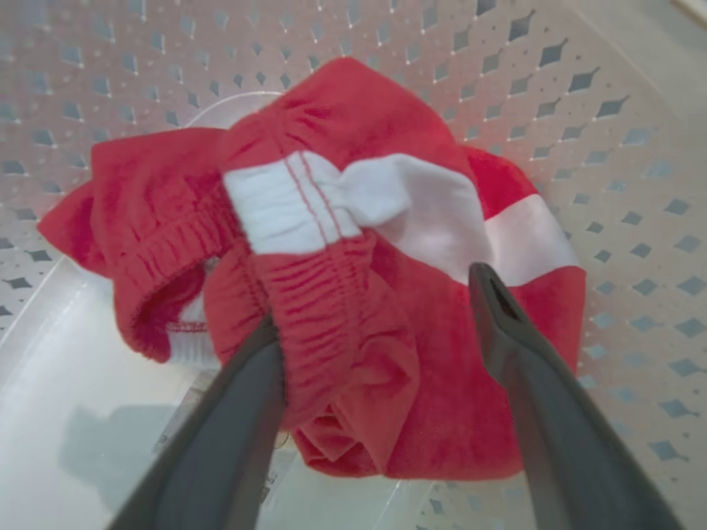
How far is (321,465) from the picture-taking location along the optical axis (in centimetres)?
13.5

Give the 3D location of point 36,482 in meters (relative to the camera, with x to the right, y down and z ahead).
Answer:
(-0.132, 0.091, 0.154)

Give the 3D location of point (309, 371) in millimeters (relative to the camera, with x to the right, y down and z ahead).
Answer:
(-10, 24, 83)

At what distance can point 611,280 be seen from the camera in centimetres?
12.8

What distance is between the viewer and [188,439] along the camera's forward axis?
0.062 m

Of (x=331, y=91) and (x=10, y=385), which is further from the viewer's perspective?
(x=10, y=385)

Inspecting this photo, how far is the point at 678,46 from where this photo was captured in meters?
0.079

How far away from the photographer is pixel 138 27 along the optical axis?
114 millimetres

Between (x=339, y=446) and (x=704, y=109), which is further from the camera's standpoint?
(x=339, y=446)

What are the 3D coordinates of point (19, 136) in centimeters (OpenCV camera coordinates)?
(-10.1, -3.9, 11.1)

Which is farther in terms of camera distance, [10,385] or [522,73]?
[10,385]

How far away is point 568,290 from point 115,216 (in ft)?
0.525

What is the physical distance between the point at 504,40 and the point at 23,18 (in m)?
0.131

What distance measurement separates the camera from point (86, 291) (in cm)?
16.3

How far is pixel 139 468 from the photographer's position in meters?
0.163

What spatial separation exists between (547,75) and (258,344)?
11.5 centimetres

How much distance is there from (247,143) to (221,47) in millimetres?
85

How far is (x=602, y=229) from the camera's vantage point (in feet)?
0.426

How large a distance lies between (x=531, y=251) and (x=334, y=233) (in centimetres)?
9.5

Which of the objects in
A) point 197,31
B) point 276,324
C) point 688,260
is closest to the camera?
point 276,324

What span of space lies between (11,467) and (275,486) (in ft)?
0.355

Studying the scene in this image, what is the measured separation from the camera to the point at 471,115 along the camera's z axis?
134mm

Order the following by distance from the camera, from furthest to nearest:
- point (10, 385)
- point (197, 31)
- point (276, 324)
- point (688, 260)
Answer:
point (10, 385), point (197, 31), point (688, 260), point (276, 324)
